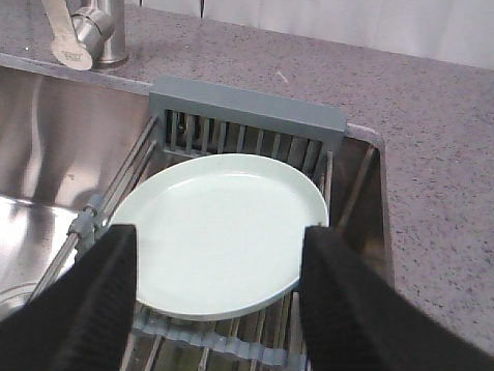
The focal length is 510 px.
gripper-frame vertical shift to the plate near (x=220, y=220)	6.3 inches down.
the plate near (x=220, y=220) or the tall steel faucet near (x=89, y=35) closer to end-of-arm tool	The plate.
